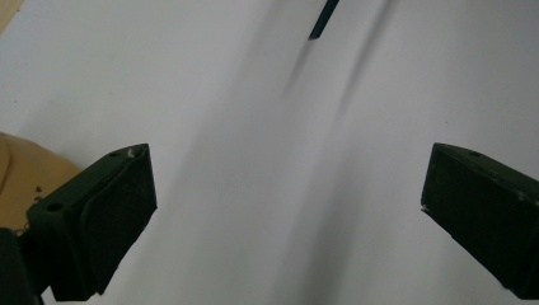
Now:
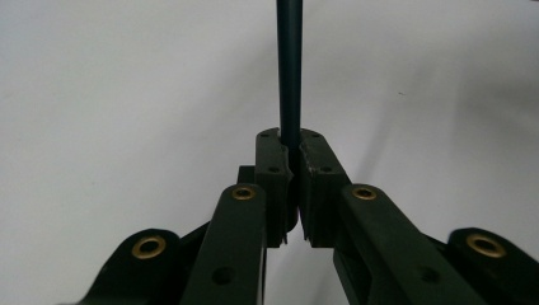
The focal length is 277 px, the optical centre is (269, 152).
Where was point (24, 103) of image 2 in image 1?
[131, 58]
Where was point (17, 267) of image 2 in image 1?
[195, 160]
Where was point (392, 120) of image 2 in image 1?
out of view
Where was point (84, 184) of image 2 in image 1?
[206, 105]
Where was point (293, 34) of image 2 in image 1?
moved
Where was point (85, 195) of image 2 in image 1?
[210, 111]
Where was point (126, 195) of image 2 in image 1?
[237, 104]
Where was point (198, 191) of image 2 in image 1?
[286, 89]
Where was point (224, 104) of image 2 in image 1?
[280, 16]
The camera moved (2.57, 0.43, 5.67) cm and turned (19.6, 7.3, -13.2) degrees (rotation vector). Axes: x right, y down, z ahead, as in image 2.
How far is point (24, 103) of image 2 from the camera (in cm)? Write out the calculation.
In image 1: (131, 58)
Lens distortion: small
With the camera's turn undone = (131, 58) rotated by (-19.6, -7.3, 13.2) degrees = (111, 120)
Shift in x = 111 - 24 = 87 px
Pixels from centre = 111 - 269 = -158 px
Depth = (focal length * move right - pixels from centre * move ahead) / shift = (277 * 2.57 - (-158) * 5.67) / 87 = (711.89 - (-895.86)) / 87 = 1607.75 / 87 = 18.5 cm
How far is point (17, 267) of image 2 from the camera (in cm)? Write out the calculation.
In image 1: (195, 160)
Lens distortion: small
With the camera's turn undone = (195, 160) rotated by (-19.6, -7.3, 13.2) degrees = (138, 237)
Shift in x = 138 - 17 = 121 px
Pixels from centre = 138 - 269 = -131 px
Depth = (focal length * move right - pixels from centre * move ahead) / shift = (277 * 2.57 - (-131) * 5.67) / 121 = (711.89 - (-742.77)) / 121 = 1454.66 / 121 = 12.0 cm
